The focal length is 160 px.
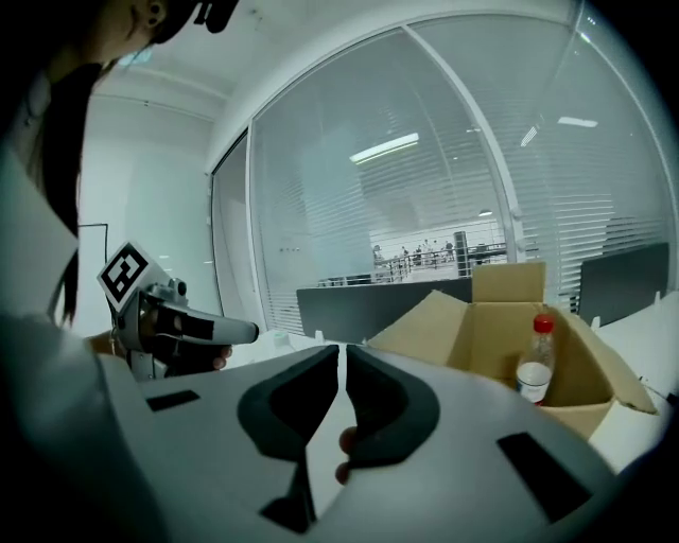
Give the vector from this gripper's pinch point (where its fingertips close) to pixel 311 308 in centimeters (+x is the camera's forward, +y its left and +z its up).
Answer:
(60.1, 12.8, -13.6)

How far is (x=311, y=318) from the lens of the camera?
716mm

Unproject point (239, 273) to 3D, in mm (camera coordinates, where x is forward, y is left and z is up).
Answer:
(1913, 1350, -87)

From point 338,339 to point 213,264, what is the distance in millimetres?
1614

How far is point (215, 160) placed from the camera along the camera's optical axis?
1.269 metres

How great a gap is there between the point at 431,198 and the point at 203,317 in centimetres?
63.8

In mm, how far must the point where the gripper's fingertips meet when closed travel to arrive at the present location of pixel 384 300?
466

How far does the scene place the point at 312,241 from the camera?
76.4 cm

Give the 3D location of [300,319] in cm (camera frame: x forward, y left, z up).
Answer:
(74.8, 19.7, -26.1)

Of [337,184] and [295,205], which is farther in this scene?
[295,205]

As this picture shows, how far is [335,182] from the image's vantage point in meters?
0.664

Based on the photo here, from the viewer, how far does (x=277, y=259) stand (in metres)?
0.905

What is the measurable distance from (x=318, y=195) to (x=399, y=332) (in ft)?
2.256

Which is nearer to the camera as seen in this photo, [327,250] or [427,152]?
[427,152]

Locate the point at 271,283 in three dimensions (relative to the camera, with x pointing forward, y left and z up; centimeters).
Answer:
(95.9, 44.2, -10.9)

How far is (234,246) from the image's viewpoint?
6.278ft

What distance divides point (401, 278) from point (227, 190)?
8.139ft

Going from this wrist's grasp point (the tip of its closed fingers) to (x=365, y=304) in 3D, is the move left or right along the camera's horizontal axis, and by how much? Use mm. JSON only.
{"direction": "right", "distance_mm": 97}

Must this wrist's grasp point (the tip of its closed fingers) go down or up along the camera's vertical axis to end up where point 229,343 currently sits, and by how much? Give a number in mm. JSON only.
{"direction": "down", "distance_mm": 26}

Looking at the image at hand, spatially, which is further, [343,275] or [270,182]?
[270,182]

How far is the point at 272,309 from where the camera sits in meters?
0.969

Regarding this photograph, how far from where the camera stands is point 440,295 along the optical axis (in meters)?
0.362

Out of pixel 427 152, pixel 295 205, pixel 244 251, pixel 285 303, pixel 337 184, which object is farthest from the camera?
pixel 244 251

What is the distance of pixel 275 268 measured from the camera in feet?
3.026

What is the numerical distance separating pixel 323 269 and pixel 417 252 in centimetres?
42.2

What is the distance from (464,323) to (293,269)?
78.0 centimetres

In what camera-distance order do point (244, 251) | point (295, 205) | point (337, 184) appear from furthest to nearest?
point (244, 251) > point (295, 205) > point (337, 184)
